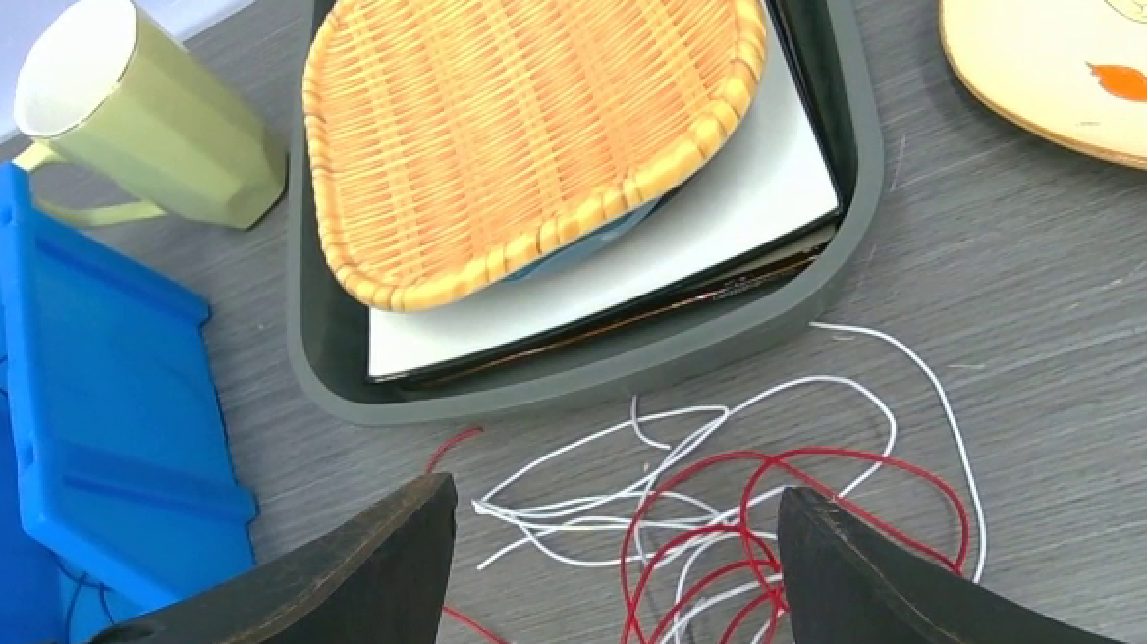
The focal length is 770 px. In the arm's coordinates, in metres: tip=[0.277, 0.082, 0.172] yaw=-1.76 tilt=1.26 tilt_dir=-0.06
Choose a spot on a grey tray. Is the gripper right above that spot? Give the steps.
Grey tray: at (621, 364)
Going straight down, the gripper lands at: (783, 599)
Error right in the image ≈ -0.036 m
Error up in the image ≈ 0.073 m
Image right, in the arm's axes = (cos(yaw), sin(yaw)) = (cos(-1.76), sin(-1.76)) = (-0.188, -0.982)
Image up, in the arm's axes = (-sin(yaw), cos(yaw)) = (0.982, -0.188)
Move = error right × image right + error up × image up = -0.036 × (-0.188, -0.982) + 0.073 × (0.982, -0.188) = (0.078, 0.022) m
Target = tip + move = (0.277, 0.082) + (0.078, 0.022) = (0.355, 0.104) m
Distance to move = √(0.078² + 0.022²) = 0.081 m
Lined up (within 0.02 m)? 0.081 ≥ 0.02, so no
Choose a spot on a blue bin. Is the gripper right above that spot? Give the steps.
Blue bin: at (110, 442)
Going straight down, the gripper lands at: (783, 599)
Error right in the image ≈ -0.271 m
Error up in the image ≈ 0.068 m
Image right, in the arm's axes = (cos(yaw), sin(yaw)) = (cos(-1.76), sin(-1.76)) = (-0.188, -0.982)
Image up, in the arm's axes = (-sin(yaw), cos(yaw)) = (0.982, -0.188)
Move = error right × image right + error up × image up = -0.271 × (-0.188, -0.982) + 0.068 × (0.982, -0.188) = (0.118, 0.253) m
Target = tip + move = (0.277, 0.082) + (0.118, 0.253) = (0.395, 0.335) m
Distance to move = √(0.118² + 0.253²) = 0.279 m
Lined up (within 0.02 m)? 0.279 ≥ 0.02, so no
